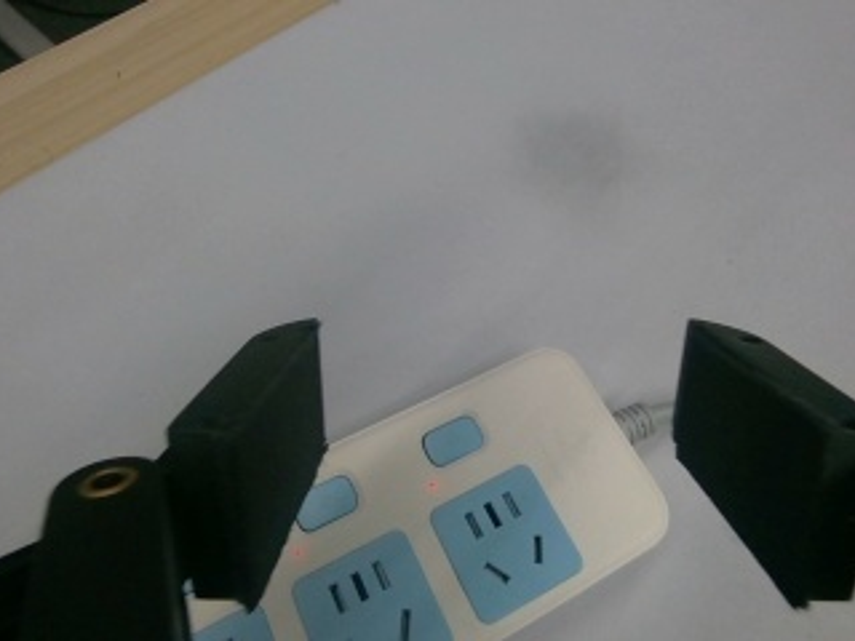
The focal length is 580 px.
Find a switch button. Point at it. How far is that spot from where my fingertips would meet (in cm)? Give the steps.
Where the fingertips would meet: at (498, 359), depth ≈ 11.4 cm
Switch button: at (452, 442), depth ≈ 17.9 cm
Ahead = object depth - fingertip depth = 17.9 - 11.4 = 6.5 cm
Right of the fingertips ≈ -0.8 cm
Down from the fingertips ≈ 3.0 cm
Total distance = √(ahead² + right² + down²) = √(6.5² + (-0.8)² + 3.0²) = 7.2 cm
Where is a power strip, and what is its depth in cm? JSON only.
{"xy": [484, 498], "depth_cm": 17.2}
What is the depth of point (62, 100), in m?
0.30
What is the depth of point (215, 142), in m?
0.26
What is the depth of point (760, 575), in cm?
19.6
